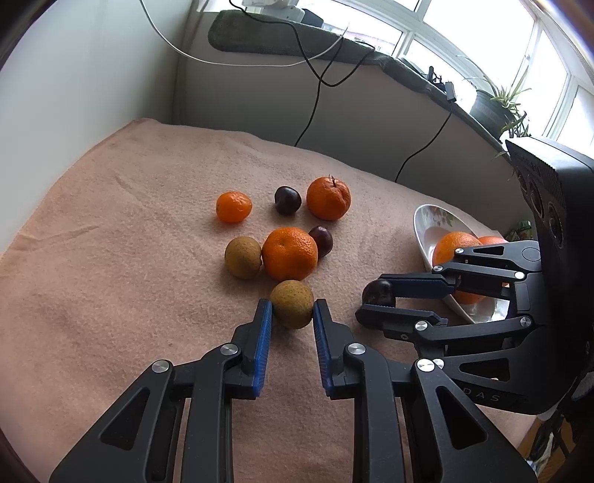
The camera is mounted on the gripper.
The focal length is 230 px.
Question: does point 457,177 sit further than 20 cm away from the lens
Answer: Yep.

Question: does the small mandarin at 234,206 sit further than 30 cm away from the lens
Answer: Nope.

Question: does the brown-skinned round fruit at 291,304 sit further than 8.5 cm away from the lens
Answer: Yep.

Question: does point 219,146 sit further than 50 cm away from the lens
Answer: Nope.

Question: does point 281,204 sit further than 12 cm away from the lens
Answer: Yep.

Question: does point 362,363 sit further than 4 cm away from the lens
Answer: Yep.

